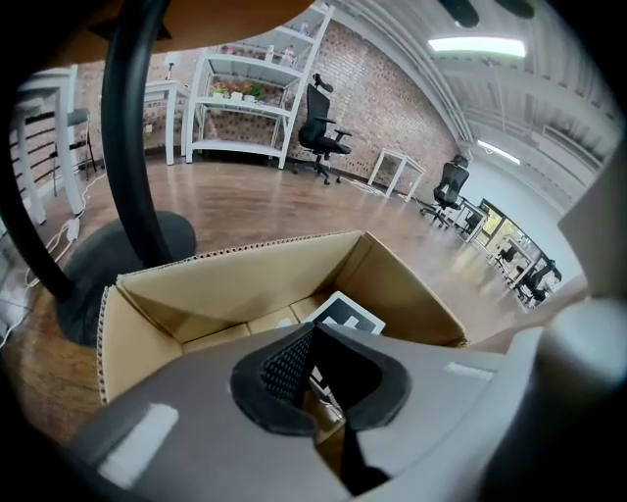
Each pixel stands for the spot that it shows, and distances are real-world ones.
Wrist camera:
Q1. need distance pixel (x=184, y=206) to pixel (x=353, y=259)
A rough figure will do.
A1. Roughly 740 mm

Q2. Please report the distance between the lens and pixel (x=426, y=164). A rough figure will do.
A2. Roughly 2979 mm

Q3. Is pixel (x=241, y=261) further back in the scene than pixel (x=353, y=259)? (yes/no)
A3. No

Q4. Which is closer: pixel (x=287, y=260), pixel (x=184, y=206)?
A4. Pixel (x=287, y=260)

